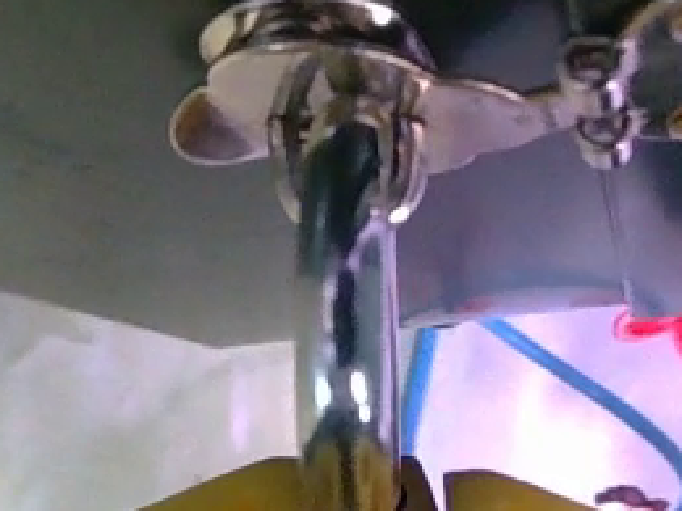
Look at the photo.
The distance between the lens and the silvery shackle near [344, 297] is 6.6 cm.
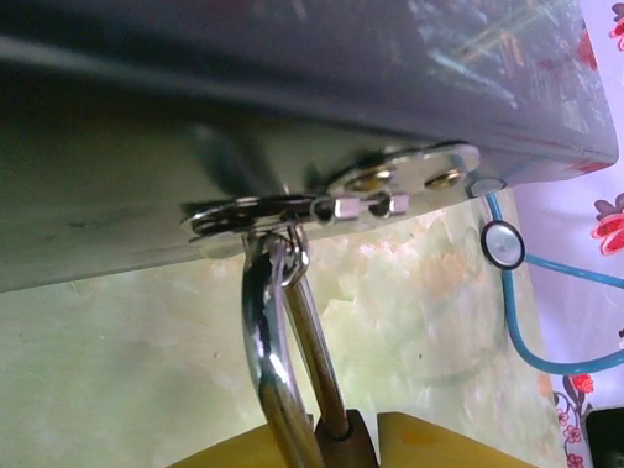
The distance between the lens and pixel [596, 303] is 56.8 cm.
